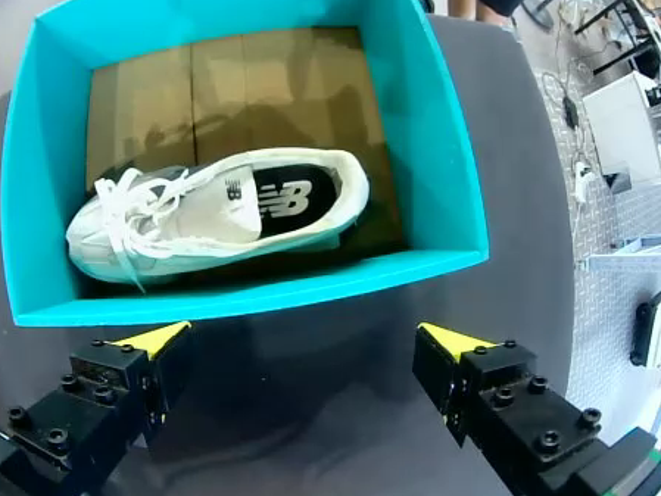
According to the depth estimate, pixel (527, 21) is 52.6 in from the camera.
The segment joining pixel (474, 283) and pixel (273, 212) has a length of 10.2 in.
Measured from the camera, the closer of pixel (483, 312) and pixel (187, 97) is pixel (187, 97).
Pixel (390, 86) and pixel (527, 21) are 83.2 in apart.
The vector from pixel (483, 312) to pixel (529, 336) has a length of 4.4 in.
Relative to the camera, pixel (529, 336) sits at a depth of 15.0 in.
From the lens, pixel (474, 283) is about 14.1 in away.
